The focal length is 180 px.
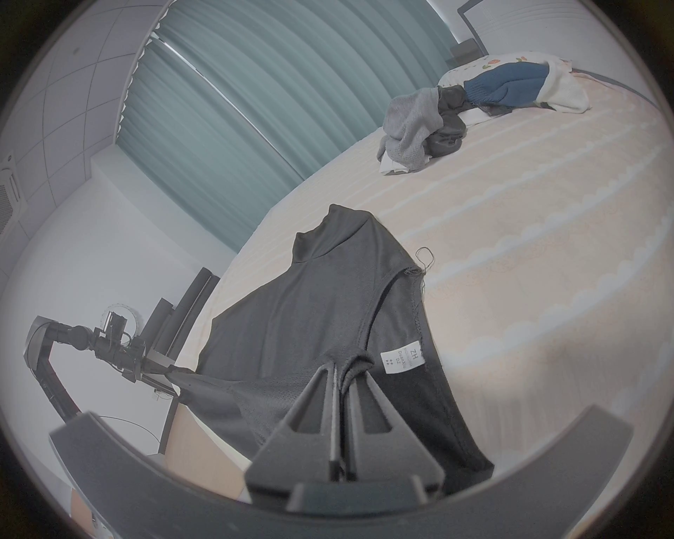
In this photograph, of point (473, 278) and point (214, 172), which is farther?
point (214, 172)

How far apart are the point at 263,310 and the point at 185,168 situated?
2288 mm

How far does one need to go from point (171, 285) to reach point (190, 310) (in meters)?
0.406

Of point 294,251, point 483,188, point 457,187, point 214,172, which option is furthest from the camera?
point 214,172

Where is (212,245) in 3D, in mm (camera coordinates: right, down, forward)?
(-1722, -339, 2216)

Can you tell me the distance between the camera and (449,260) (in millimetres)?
160

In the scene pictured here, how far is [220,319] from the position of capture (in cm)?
48.8

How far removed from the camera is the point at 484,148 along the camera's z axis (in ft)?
0.694

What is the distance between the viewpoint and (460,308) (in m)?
0.128

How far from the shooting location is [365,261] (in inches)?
9.15

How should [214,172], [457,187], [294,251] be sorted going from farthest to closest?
1. [214,172]
2. [294,251]
3. [457,187]

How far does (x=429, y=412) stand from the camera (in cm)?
8.8

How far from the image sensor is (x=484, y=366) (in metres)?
0.092

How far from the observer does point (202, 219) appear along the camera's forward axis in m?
2.053

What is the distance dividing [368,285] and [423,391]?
12.3 centimetres

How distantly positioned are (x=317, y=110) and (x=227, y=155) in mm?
988

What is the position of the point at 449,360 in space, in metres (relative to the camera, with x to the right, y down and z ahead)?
(0.082, 0.066, 0.111)

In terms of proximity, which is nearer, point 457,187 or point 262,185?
point 457,187

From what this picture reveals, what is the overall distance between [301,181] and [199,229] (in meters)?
1.646

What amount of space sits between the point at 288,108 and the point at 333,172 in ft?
3.054

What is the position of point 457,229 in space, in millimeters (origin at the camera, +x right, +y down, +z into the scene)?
(131, -44, 173)

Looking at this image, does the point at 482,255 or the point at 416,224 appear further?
the point at 416,224

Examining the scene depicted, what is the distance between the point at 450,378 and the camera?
102 millimetres
